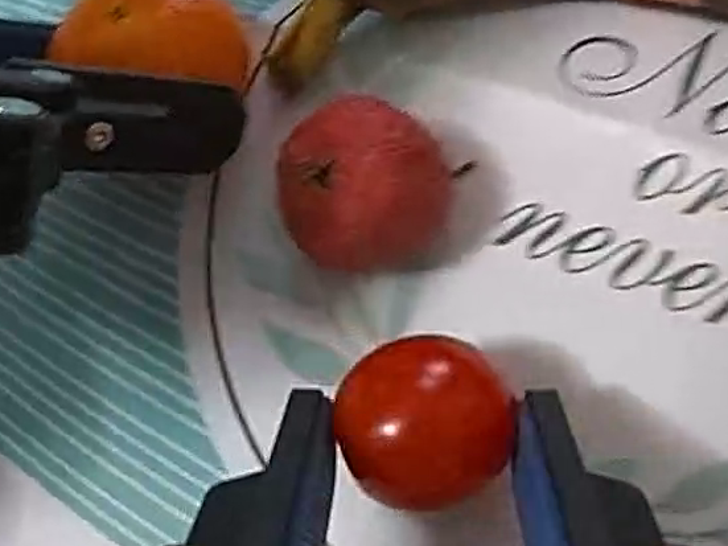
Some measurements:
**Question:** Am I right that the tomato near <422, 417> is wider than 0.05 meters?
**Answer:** no

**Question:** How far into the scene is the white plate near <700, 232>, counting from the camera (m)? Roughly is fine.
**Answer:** 0.15 meters

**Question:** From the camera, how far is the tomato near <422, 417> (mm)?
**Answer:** 110 millimeters

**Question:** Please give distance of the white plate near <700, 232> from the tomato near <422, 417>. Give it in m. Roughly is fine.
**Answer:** 0.07 meters

